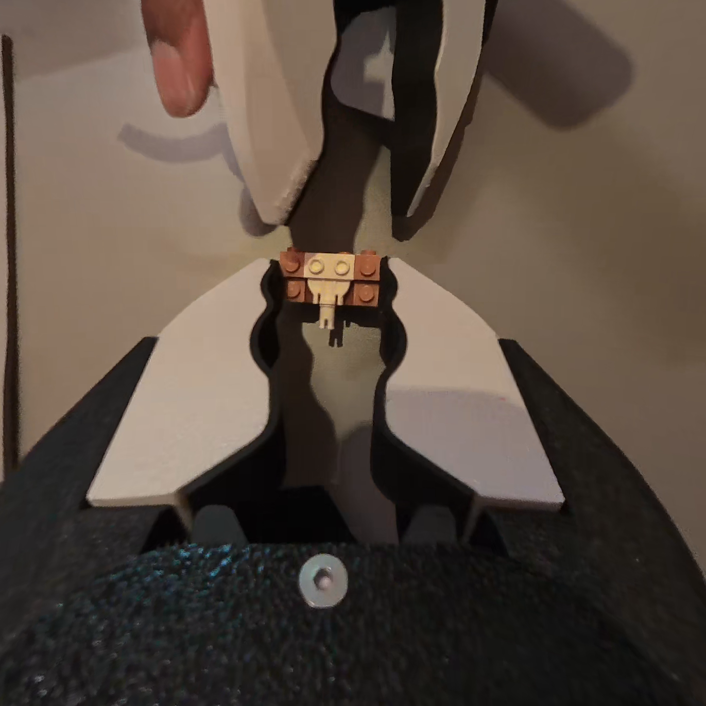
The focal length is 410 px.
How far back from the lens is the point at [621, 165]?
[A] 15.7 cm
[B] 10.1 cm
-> A
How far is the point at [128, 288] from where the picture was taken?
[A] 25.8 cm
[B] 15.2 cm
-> B
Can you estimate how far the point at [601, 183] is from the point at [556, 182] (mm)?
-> 17 mm.
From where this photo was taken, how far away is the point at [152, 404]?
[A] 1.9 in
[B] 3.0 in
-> B
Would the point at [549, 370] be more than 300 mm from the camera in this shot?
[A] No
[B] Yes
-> A
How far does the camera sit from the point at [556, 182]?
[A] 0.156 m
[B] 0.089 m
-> A
